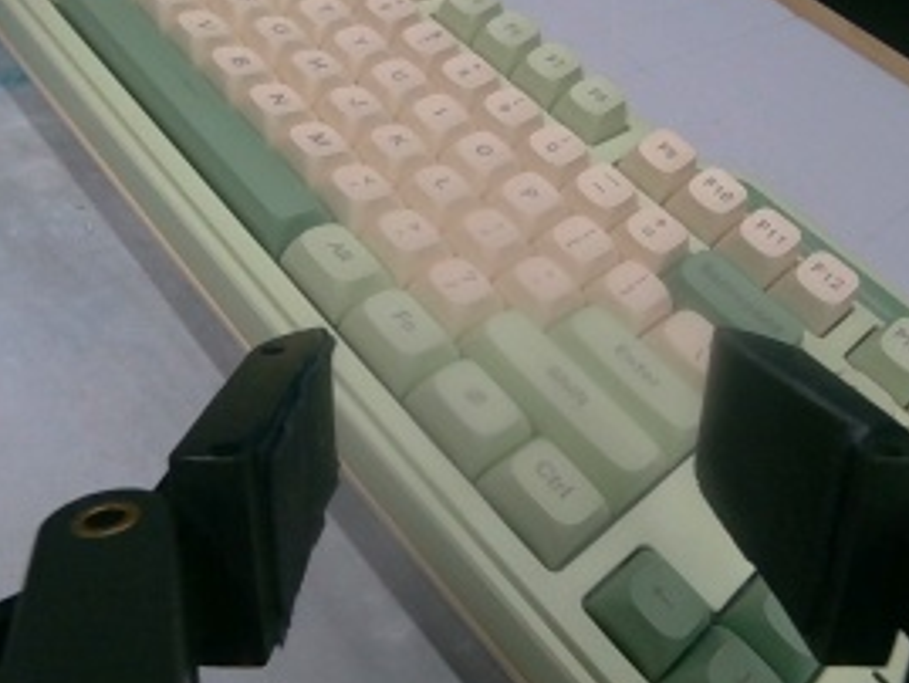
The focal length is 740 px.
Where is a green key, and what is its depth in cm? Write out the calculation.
Position in the image: (650, 610)
Opposite edges: (617, 643), (681, 578)
Size in the image = √((681 − 617)² + (643 − 578)²) = 91 px
Physical size ≈ 1.7 cm
Depth = focal length × physical size ÷ size in the image = 740 × 1.7 ÷ 91 = 13.8 cm
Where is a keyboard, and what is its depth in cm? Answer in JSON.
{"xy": [407, 184], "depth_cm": 19.1}
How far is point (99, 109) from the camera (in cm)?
19.3
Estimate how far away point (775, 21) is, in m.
0.39
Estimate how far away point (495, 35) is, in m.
0.23
